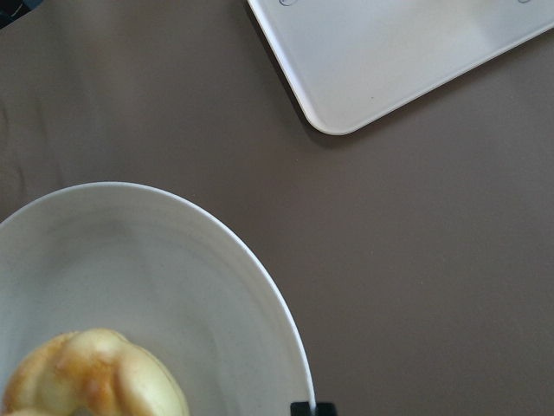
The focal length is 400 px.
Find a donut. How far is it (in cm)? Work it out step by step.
Pixel: (86, 376)
Opposite edges: (14, 372), (169, 372)
Apparent size = 169 - 14 = 155 px
Real size ~ 6.8 cm
Depth = focal length * real size / apparent size = 400 * 6.8 / 155 = 17.5 cm
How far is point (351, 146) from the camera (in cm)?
37.6
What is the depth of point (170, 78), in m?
0.437
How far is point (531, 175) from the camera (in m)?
0.334
